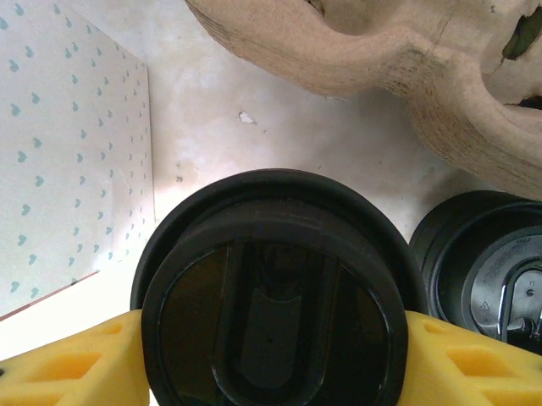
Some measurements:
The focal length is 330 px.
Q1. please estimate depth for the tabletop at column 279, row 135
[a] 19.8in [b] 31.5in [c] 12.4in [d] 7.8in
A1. d

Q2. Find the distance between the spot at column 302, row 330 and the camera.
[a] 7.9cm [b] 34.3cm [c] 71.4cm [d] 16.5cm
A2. a

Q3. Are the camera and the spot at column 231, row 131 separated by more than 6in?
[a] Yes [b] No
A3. a

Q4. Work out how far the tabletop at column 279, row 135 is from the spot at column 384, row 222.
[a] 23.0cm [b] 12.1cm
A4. b

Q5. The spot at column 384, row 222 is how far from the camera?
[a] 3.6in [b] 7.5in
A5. a

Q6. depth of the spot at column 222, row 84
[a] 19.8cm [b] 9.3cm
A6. a

